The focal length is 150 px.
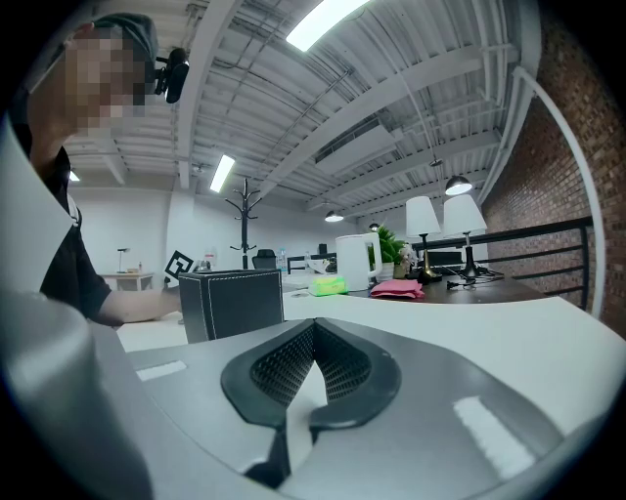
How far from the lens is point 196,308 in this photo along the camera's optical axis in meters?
0.146

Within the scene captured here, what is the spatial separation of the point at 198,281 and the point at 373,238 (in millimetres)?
587

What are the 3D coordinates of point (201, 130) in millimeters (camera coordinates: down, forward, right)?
(-1765, 1537, -1702)

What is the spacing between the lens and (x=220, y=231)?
9.859 feet

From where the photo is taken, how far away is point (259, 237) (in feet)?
11.856

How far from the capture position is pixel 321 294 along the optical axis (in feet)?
1.710

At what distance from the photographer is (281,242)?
396.9cm

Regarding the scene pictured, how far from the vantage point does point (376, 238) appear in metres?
0.581

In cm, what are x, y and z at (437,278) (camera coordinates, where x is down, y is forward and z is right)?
(13.4, 51.7, 52.6)

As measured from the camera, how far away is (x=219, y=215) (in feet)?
9.969

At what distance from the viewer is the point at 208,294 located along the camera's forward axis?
0.444 ft

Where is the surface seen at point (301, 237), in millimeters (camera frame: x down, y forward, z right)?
(-292, 4394, -377)

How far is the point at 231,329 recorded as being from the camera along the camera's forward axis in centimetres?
15.0
